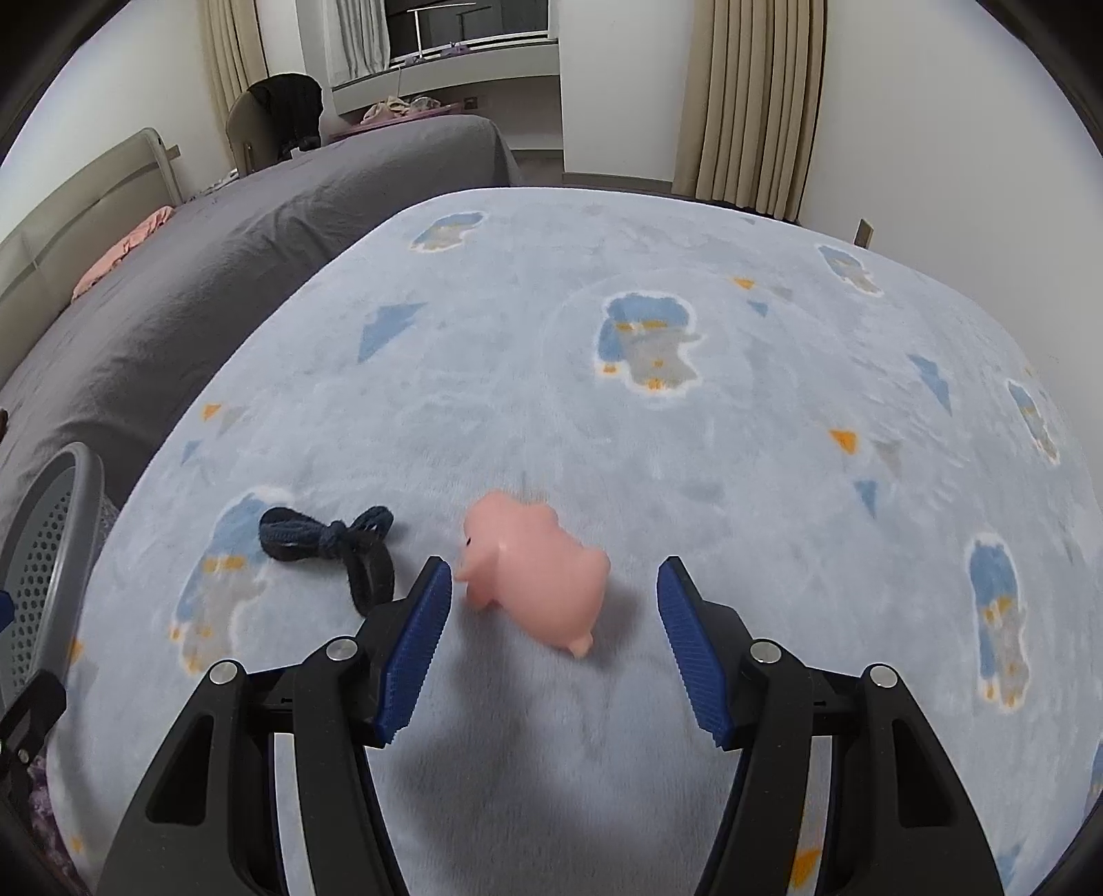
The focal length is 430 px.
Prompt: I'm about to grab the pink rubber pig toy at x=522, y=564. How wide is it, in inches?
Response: Approx. 1.1 inches.

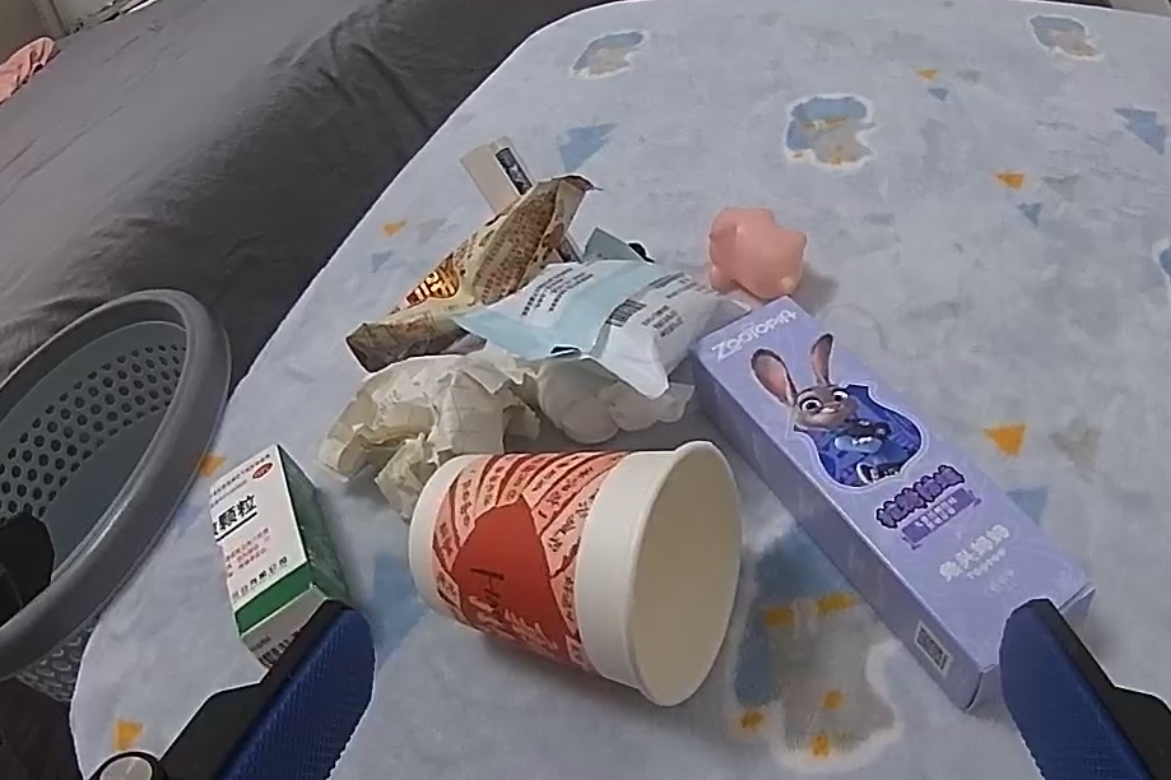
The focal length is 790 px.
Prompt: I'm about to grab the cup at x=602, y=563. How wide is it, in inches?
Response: Approx. 2.3 inches.

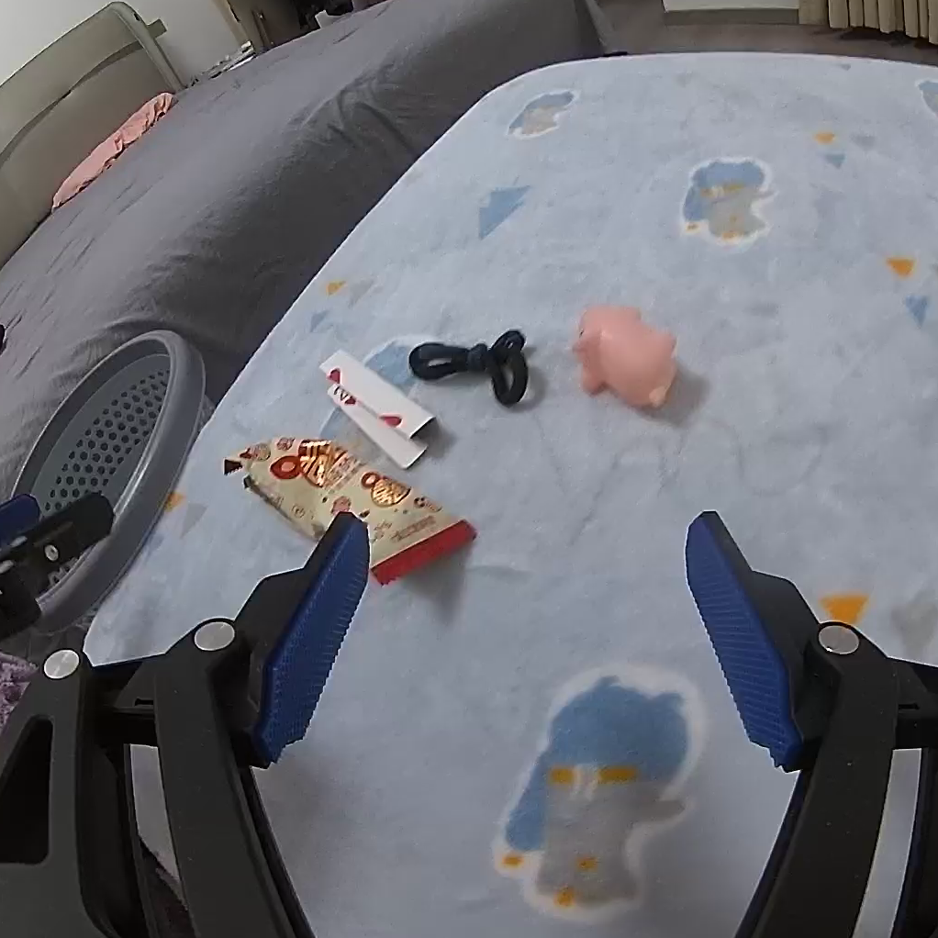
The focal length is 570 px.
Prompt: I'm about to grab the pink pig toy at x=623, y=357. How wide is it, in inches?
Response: Approx. 1.6 inches.

